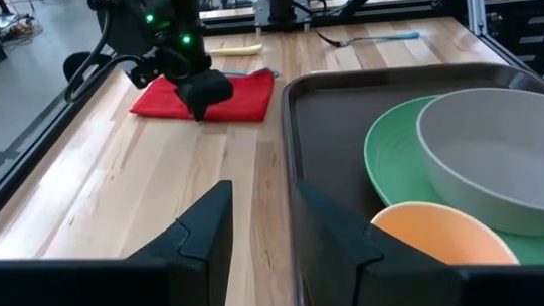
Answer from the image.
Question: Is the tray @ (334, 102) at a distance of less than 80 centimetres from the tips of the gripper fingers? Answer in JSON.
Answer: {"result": true}

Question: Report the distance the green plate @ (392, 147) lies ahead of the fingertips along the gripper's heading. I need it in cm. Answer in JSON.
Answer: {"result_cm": 26.1}

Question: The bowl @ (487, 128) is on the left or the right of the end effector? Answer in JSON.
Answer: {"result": "right"}

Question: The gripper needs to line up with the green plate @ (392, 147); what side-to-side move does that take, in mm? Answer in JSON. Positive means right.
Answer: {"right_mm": 171}

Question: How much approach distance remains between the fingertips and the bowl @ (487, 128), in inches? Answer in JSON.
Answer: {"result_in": 9.9}

